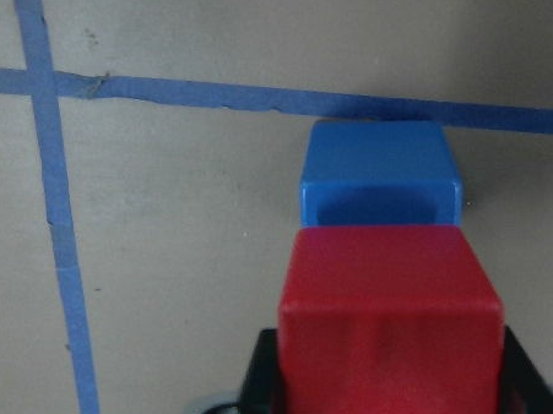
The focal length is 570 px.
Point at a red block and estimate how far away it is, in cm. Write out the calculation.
Location: (391, 328)
Edge pixels: (278, 335), (502, 335)
Apparent span = 502 − 278 = 224 px
Real span ≈ 5.0 cm
Distance = focal length × real span ÷ apparent span = 570 × 5.0 ÷ 224 = 12.7 cm
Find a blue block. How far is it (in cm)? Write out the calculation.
Location: (372, 173)
Edge pixels: (302, 173), (457, 173)
Apparent span = 457 − 302 = 155 px
Real span ≈ 4.8 cm
Distance = focal length × real span ÷ apparent span = 570 × 4.8 ÷ 155 = 17.7 cm
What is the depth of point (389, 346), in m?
0.128
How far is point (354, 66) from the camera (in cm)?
20.5
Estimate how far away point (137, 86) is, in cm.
21.0
